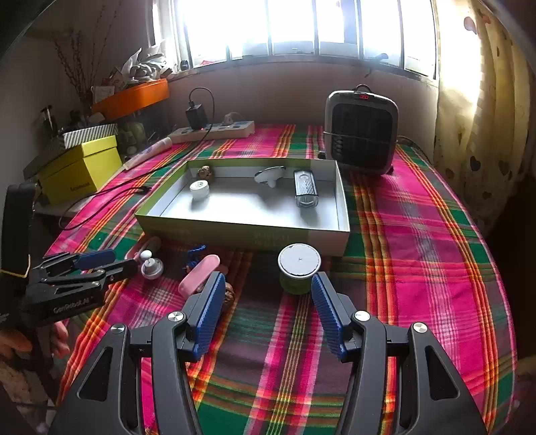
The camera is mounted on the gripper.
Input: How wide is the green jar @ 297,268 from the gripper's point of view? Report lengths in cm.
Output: About 3.1 cm.
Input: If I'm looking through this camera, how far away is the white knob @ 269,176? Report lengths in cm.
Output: About 27.3 cm.
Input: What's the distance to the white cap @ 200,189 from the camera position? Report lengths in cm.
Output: About 27.4 cm.
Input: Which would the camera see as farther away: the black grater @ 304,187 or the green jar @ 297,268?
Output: The black grater.
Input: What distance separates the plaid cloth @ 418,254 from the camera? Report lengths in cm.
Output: About 18.2 cm.
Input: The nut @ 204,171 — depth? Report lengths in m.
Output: About 0.297 m.
